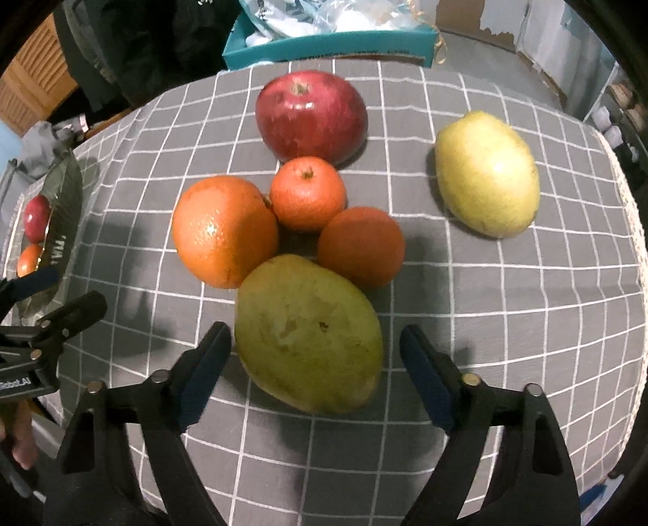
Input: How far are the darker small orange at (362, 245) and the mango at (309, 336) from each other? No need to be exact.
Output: 5 cm
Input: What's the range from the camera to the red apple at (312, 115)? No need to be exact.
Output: 12 cm
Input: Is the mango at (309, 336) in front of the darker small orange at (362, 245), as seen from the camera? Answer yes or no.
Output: yes
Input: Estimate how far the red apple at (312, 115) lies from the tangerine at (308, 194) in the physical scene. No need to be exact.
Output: 5 cm
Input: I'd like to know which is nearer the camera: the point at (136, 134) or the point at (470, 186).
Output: the point at (470, 186)
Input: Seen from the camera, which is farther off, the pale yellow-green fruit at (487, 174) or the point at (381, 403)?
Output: the point at (381, 403)
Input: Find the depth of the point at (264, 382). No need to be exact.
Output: 9 cm
